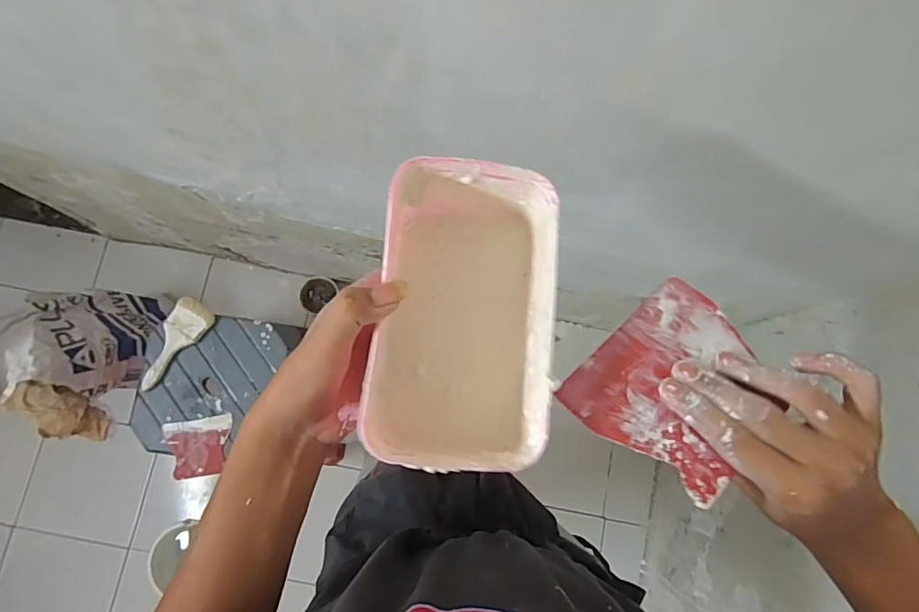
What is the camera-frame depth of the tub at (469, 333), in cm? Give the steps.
Opposite edges: (489, 161), (445, 472)
Physical size across the line of sight ~ 20.8 cm
Apparent size = sqrt((489 - 445)**2 + (472 - 161)**2) = 314 px
Focal length ~ 500 px
Distance = focal length * physical size / apparent size = 500 * 20.8 / 314 = 33.1 cm
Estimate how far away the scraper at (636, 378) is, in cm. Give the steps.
Opposite edges: (567, 376), (725, 488)
Physical size across the line of sight ~ 12.2 cm
Apparent size = sqrt((725 - 567)**2 + (488 - 376)**2) = 194 px
Distance = focal length * physical size / apparent size = 500 * 12.2 / 194 = 31.4 cm
